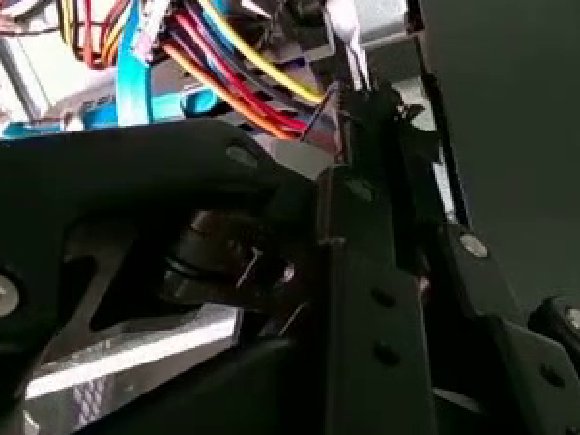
Operator: Range to the point at (144, 428)? Round it.
Robot: approx. 7 cm
Operator: Range to the point at (240, 171)? Round it.
Robot: approx. 11 cm
Operator: Range to the point at (553, 283)? Round it.
Robot: approx. 19 cm
